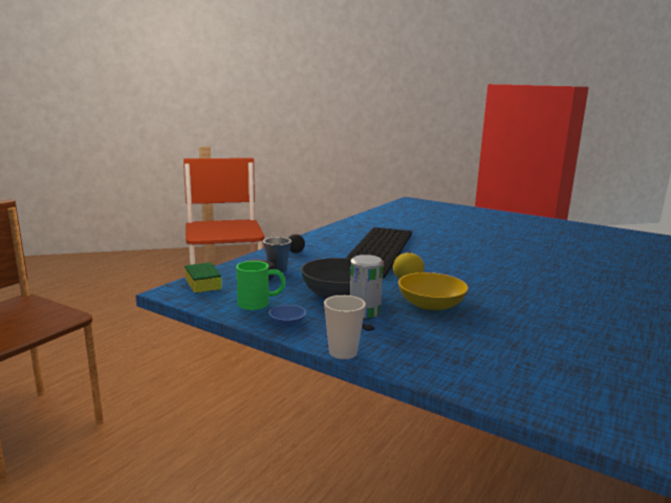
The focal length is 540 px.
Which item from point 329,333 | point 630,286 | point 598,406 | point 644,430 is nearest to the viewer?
point 644,430

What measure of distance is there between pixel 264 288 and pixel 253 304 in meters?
0.041

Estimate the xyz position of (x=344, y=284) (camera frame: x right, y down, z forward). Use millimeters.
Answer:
(19, 71, 1153)

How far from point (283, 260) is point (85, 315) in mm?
1040

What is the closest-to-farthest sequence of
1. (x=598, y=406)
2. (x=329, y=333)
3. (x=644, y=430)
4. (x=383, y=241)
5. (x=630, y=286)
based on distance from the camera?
(x=644, y=430), (x=598, y=406), (x=329, y=333), (x=630, y=286), (x=383, y=241)

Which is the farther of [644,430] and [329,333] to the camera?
[329,333]

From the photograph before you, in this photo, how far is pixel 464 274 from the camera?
55.31 inches

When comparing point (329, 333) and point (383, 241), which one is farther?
point (383, 241)

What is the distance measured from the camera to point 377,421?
2190 mm

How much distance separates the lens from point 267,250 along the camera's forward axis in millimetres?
1361

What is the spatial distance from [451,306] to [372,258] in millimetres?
201

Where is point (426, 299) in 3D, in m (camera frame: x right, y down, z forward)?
(0.190, 0.100, 1.126)

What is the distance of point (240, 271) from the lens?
1.133m

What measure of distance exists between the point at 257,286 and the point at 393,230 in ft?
2.334

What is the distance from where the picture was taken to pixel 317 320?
3.647 ft

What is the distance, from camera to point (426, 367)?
939 mm

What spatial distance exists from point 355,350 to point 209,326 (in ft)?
1.073

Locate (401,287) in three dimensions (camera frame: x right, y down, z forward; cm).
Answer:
(14.3, 7.9, 117.2)

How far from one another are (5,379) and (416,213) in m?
1.963

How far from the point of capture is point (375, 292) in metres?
1.106

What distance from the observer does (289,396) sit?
2.347m

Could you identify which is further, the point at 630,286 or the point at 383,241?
the point at 383,241

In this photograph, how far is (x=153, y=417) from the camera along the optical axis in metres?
2.178
